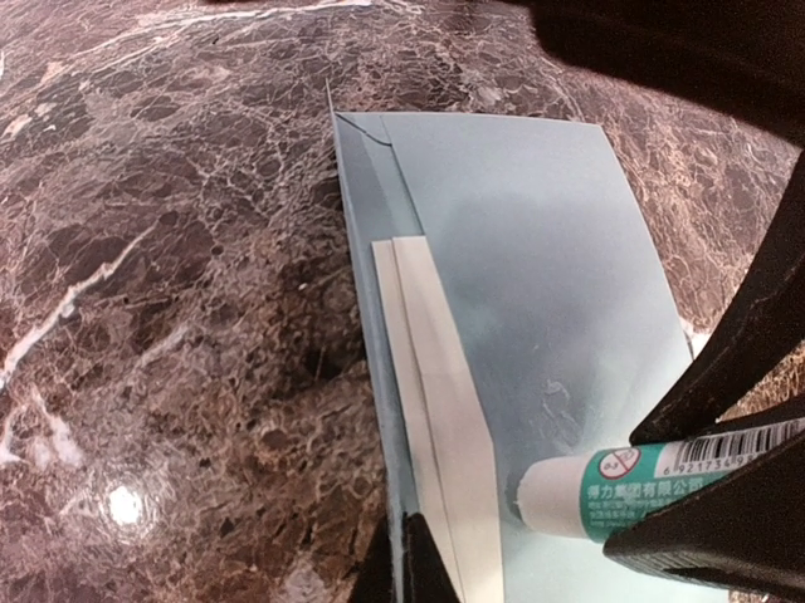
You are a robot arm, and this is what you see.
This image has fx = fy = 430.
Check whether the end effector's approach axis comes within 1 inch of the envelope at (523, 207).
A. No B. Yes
A
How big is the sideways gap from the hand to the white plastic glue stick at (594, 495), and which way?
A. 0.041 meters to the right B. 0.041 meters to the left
A
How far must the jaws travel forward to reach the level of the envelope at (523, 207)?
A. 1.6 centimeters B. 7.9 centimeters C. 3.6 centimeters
B
